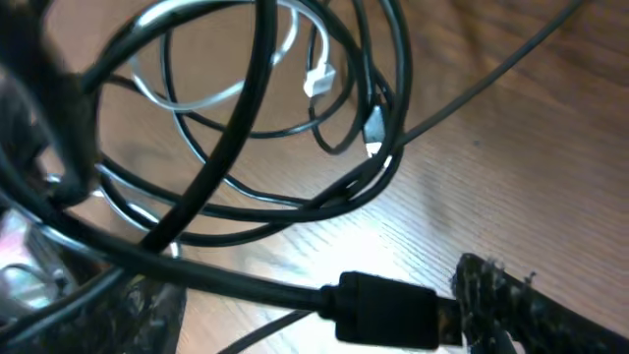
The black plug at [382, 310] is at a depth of 9 cm.
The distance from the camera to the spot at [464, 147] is 21 cm.
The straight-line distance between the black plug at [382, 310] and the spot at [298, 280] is 19 cm.
